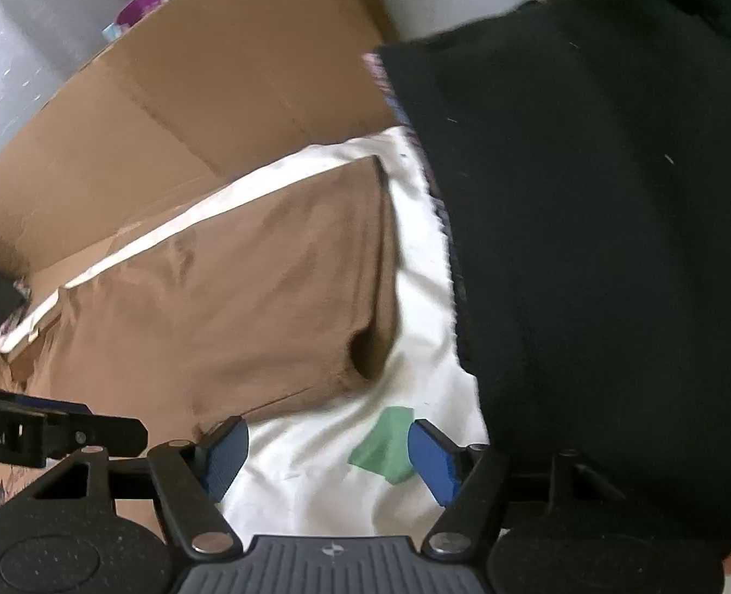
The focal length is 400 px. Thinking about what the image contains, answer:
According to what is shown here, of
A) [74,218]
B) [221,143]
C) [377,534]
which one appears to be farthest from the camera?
[74,218]

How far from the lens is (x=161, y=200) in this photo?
17.21 inches

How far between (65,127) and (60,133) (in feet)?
0.055

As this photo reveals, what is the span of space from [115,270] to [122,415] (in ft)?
0.613

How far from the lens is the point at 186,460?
87 mm

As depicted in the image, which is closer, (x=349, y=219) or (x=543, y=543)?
(x=543, y=543)

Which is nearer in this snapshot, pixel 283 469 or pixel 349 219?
pixel 283 469

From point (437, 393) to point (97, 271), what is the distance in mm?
446

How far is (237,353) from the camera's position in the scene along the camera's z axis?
258 millimetres

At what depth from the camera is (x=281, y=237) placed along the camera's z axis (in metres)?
0.295

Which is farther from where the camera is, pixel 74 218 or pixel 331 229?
pixel 74 218

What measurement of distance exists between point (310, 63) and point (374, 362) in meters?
0.241

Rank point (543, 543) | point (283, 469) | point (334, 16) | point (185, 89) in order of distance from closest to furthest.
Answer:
point (543, 543) → point (283, 469) → point (334, 16) → point (185, 89)

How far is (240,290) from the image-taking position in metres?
0.286

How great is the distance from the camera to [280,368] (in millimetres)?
238

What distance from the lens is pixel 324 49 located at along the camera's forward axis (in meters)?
0.274

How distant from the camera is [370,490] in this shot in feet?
0.586

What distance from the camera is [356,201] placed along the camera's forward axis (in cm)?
28.1

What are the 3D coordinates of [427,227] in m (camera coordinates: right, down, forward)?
(0.039, -0.044, 0.251)

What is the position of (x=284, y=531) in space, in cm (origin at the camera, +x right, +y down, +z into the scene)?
(-4.1, 12.1, 18.1)

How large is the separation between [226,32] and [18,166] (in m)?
0.386

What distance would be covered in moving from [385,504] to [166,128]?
375mm

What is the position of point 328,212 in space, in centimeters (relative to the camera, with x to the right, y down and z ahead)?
(-2.7, -6.1, 28.8)
